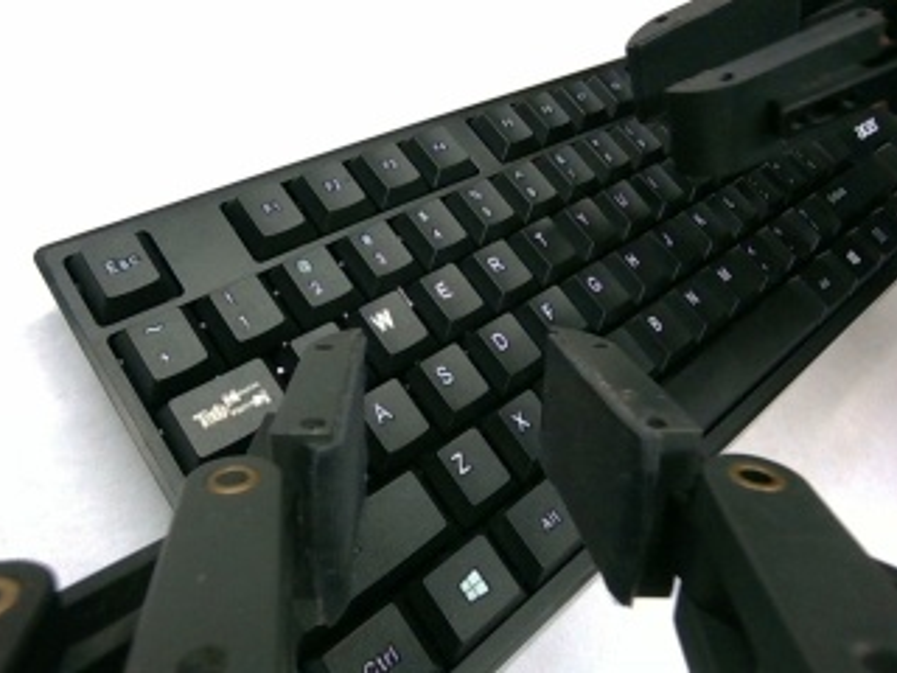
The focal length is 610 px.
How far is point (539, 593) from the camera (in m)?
0.131
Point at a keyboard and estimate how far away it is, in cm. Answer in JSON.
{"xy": [503, 222], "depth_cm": 17.3}
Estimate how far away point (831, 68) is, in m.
0.123
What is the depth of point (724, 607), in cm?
6.3
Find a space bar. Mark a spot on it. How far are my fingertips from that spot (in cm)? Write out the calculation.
Where the fingertips would meet: pixel (458, 377), depth ≈ 11.4 cm
Space bar: pixel (738, 357), depth ≈ 17.8 cm
Forward = object depth - fingertip depth = 17.8 - 11.4 = 6.4 cm
Right of the fingertips ≈ 8.8 cm
Down from the fingertips ≈ -0.1 cm
Straight-line distance = √(forward² + right² + down²) = √(6.4² + 8.8² + (-0.1)²) = 10.9 cm
